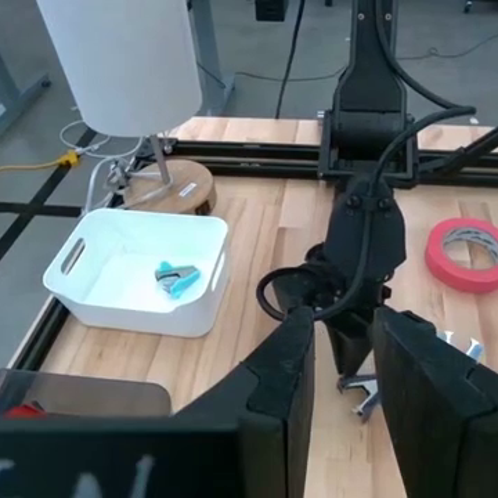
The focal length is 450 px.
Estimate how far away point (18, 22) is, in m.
3.410
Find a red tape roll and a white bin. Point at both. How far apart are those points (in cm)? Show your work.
Red tape roll: at (459, 228), depth ≈ 64.1 cm
White bin: at (100, 278), depth ≈ 59.8 cm
Difference across the image ≈ 50.1 cm
Depth difference = 64.1 - 59.8 = 4.3 cm
Total distance = √(difference across the image² + depth difference²) = √(50.1² + 4.3²) = 50.3 cm
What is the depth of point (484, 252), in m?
0.636
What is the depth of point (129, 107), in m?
0.526
